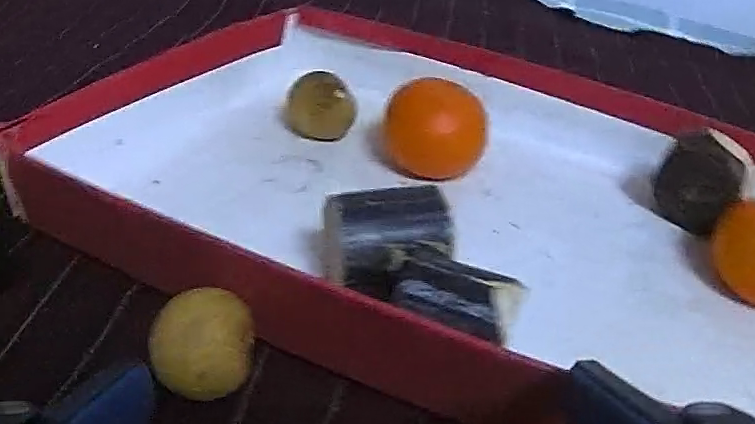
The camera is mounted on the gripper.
For my lab report, what is the width of the brownish fruit? (in centimeters) Digits only. Answer: 3.1
